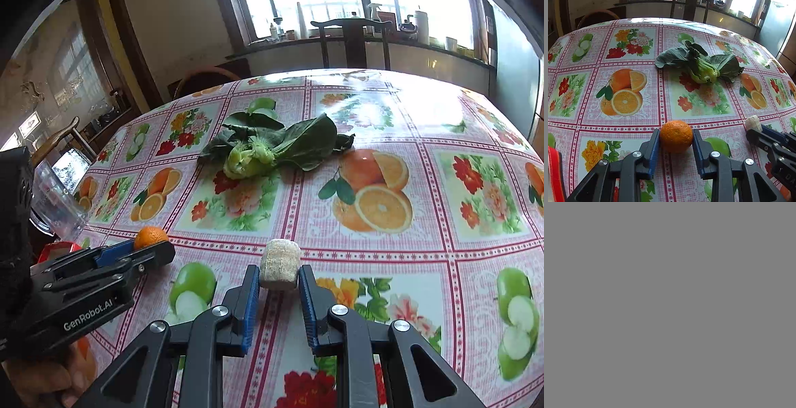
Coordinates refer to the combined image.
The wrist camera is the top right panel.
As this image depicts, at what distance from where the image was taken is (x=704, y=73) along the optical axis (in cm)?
16.7

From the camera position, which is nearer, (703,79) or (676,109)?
(676,109)

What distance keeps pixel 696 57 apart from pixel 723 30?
0.748 feet

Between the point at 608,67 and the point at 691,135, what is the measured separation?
0.181m

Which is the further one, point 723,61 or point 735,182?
point 723,61

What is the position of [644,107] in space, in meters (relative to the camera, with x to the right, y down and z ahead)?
(-0.036, 0.008, 0.151)

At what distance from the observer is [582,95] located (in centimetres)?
14.8

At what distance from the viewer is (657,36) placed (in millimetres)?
229

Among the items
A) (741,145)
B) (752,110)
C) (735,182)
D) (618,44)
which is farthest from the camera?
(618,44)

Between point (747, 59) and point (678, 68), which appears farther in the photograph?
point (747, 59)

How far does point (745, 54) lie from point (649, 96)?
0.288 metres

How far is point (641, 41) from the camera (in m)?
0.215

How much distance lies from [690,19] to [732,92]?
117.3 cm

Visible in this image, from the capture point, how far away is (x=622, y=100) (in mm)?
153

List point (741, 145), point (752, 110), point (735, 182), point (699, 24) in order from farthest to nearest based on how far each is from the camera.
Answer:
point (699, 24) → point (752, 110) → point (741, 145) → point (735, 182)

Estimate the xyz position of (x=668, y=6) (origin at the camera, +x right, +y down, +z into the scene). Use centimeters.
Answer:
(-4.6, -104.3, 96.1)

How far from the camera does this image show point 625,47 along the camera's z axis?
204 mm

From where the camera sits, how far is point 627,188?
0.045m

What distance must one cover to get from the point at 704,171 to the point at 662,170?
5.8cm

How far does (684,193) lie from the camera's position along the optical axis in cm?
9.0

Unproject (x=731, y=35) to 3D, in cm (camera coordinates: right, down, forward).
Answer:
(19.3, -21.6, 29.9)

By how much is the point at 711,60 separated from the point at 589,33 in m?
0.301

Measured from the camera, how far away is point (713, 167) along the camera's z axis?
0.066 m
